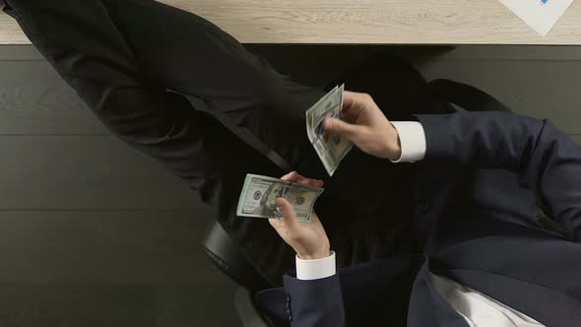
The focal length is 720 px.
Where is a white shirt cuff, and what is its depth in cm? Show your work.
Position in the image: (411, 141)
Endpoints: (407, 121), (414, 162)
Size in pixels = √((414 − 407)² + (162 − 121)²) = 42 px
Physical size ≈ 7.4 cm
Depth = focal length × physical size ÷ size in pixels = 720 × 7.4 ÷ 42 = 126.9 cm
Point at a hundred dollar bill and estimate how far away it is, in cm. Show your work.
Position in the image: (323, 139)
Endpoints: (326, 95), (330, 175)
Size in pixels = √((330 − 326)² + (175 − 95)²) = 80 px
Physical size ≈ 14.2 cm
Depth = focal length × physical size ÷ size in pixels = 720 × 14.2 ÷ 80 = 127.8 cm
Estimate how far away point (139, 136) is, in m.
1.338
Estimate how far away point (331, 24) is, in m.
1.355
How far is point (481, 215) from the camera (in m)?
1.355
